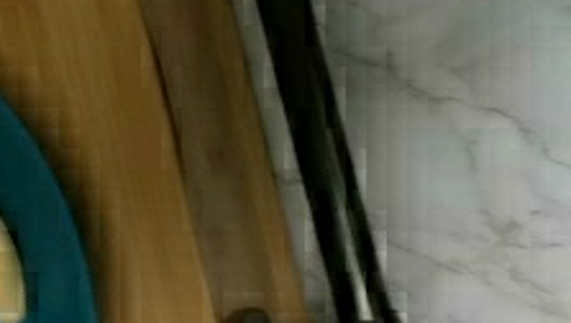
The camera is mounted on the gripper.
**Question:** Which of these is closer to the viewer: the spot at pixel (313, 62) or the spot at pixel (513, 160)?
**Answer:** spot at pixel (313, 62)

**Question:** How far does the camera sit from the spot at pixel (201, 8) (centimetres)? A rough figure will do. Leave out the unit.
**Answer:** 37

**Question:** The spot at pixel (372, 267) — depth (centimetres)? A rough figure will do. Leave out the unit.
**Answer:** 30

**Question:** In this picture, how far from the camera is the spot at pixel (403, 137) (centimetres)? A rough figure will do. Leave out the unit.
**Answer:** 39

**Question:** How far does the camera sit from the spot at pixel (26, 316) (centimetres)? A rough figure will do. Leave out the unit.
**Answer:** 28

**Question:** Need depth of the spot at pixel (326, 103) from the camera. In centimetres, please. A rough figure will do. Leave out the unit.
**Answer:** 31

